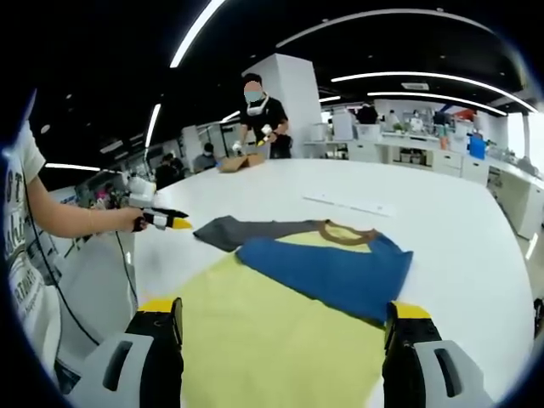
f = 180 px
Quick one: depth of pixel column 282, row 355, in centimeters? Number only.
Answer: 17.2
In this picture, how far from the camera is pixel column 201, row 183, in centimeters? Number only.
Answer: 121.0
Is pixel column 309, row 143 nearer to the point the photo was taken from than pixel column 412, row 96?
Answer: yes
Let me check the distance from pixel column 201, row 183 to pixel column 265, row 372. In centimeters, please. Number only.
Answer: 127.4
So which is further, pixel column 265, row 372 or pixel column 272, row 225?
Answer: pixel column 272, row 225
